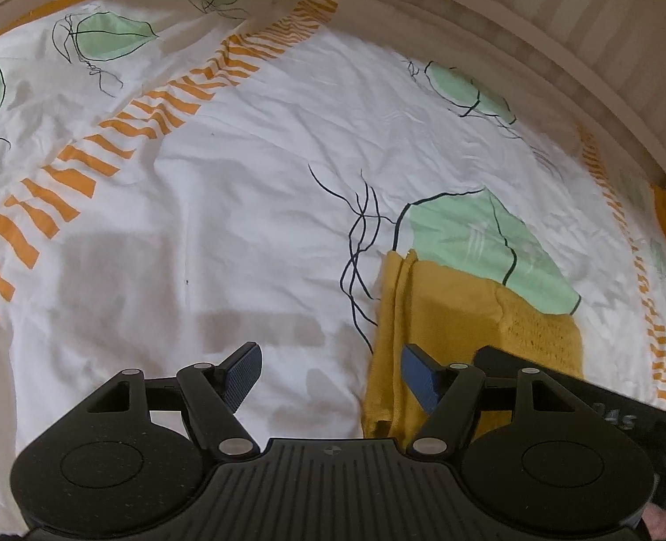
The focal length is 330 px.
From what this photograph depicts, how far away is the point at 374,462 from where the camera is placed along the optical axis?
0.185 ft

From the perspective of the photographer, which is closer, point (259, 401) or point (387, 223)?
point (259, 401)

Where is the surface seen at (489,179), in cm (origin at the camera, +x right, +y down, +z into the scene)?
(21.5, -12.5, 40.4)

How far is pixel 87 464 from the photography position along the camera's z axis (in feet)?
0.144

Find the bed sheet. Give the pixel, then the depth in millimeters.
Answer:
(256,166), 289 millimeters

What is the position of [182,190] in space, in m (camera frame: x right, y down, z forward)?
(-0.122, -0.065, 0.241)

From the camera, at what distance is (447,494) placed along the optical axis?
0.151 feet

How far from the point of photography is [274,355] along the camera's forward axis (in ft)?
0.642

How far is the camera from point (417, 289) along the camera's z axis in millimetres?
247

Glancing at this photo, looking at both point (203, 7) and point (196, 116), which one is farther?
point (203, 7)

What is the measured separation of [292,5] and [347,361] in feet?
2.616

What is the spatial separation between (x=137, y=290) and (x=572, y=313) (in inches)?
16.22

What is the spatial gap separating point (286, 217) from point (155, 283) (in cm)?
11.7

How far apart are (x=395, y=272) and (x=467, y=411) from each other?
0.615ft

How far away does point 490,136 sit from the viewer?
48.0 cm

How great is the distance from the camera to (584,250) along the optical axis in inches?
15.06

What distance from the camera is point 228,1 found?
1.451ft

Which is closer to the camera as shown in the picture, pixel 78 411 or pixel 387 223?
pixel 78 411
